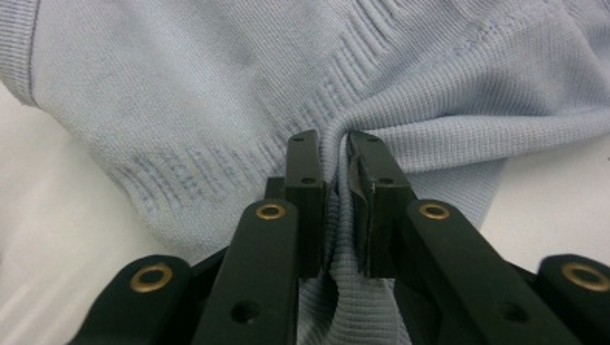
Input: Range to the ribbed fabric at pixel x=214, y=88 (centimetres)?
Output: roughly 12.3 centimetres
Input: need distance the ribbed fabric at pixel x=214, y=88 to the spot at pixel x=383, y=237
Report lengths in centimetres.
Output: roughly 8.2 centimetres
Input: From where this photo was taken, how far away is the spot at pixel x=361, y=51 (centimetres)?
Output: roughly 12.5 centimetres
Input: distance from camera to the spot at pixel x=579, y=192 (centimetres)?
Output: roughly 10.9 centimetres
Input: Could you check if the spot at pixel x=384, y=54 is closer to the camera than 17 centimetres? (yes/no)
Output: yes
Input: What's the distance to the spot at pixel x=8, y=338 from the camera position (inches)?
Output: roughly 3.7 inches
